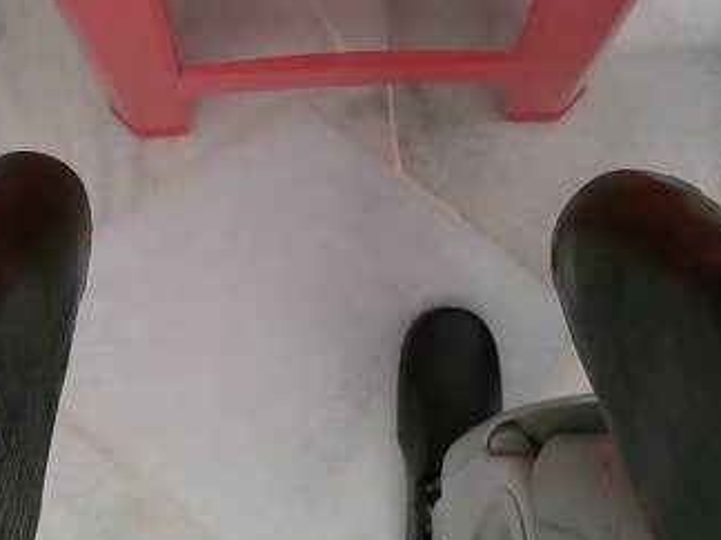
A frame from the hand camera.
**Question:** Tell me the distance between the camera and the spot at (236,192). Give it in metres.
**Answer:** 0.657

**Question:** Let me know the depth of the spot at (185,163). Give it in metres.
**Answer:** 0.655

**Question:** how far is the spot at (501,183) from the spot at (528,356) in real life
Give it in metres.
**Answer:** 0.125

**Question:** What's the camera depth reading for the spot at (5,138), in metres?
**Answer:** 0.653

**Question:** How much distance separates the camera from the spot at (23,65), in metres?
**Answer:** 0.652

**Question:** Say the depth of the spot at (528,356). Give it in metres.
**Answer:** 0.663

